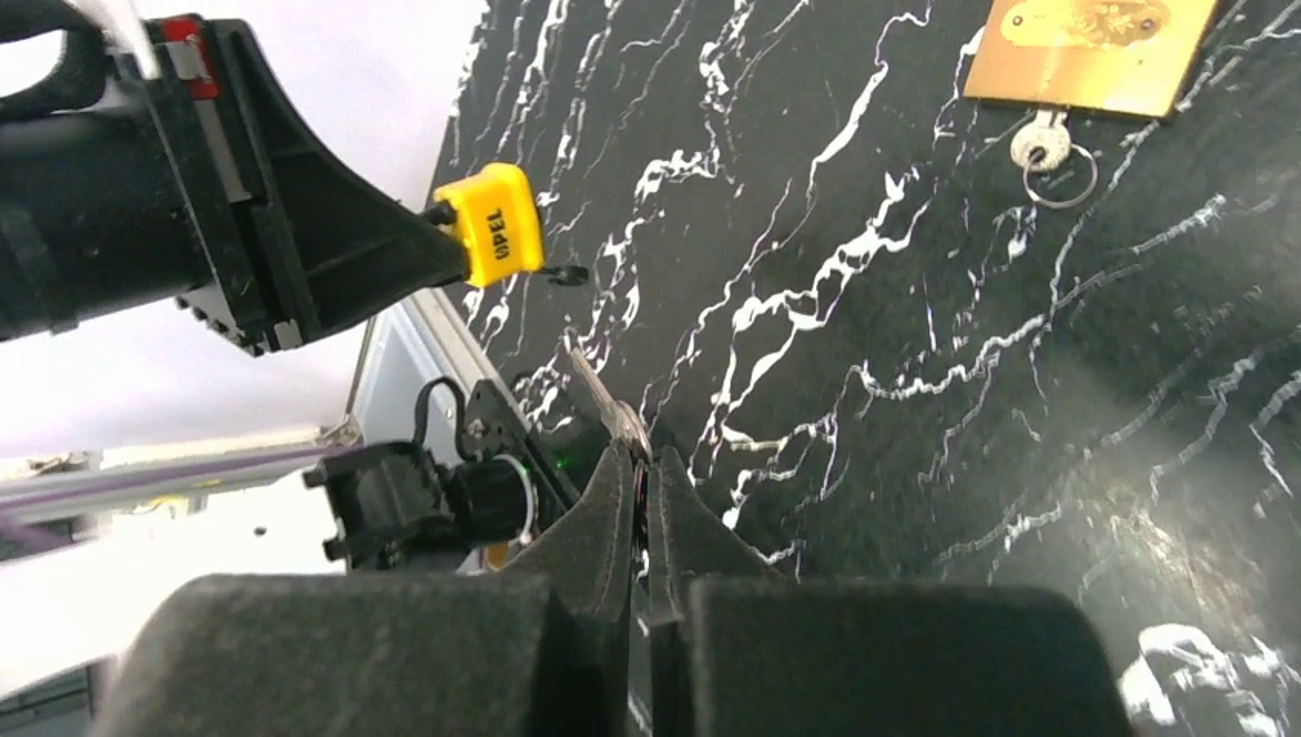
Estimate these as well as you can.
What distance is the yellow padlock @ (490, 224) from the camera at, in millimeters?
291 mm.
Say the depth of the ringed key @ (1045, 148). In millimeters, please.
234 mm.
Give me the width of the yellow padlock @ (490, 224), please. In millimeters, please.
37 mm.
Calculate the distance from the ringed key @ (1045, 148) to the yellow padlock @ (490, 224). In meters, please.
0.219 m.
